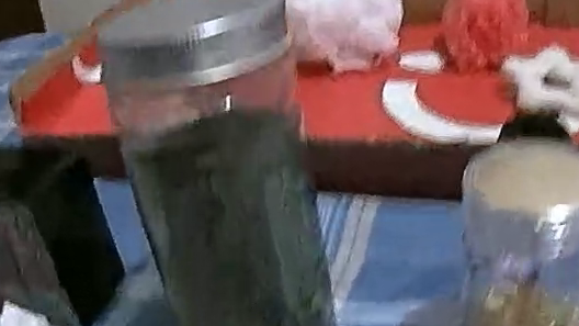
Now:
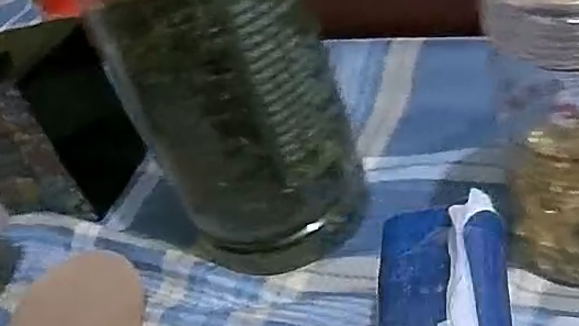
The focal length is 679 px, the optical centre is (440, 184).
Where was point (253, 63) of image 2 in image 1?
[273, 227]
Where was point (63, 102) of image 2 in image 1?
[63, 224]
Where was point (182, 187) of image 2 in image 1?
[186, 317]
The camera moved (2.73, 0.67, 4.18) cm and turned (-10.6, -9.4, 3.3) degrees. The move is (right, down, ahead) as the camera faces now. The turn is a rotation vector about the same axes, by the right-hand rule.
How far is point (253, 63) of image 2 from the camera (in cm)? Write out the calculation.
In image 1: (273, 227)
Lens distortion: too large to triangulate
Depth by eye ≈ 15.5 cm
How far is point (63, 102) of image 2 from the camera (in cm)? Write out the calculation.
In image 1: (63, 224)
Lens distortion: too large to triangulate
Depth by eye ≈ 21.1 cm
